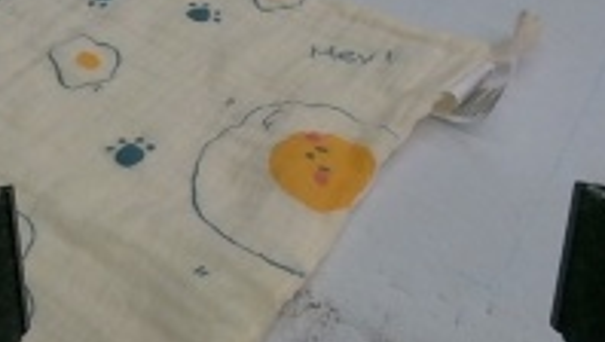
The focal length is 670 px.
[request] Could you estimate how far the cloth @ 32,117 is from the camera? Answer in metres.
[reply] 0.232 metres.
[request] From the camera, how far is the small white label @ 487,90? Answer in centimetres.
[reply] 26.2 centimetres.
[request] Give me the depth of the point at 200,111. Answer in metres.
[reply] 0.242 metres.
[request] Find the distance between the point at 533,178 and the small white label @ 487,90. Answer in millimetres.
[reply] 45 millimetres.
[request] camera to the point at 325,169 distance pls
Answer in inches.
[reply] 8.9 inches.
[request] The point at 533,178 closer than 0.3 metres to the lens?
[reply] Yes.
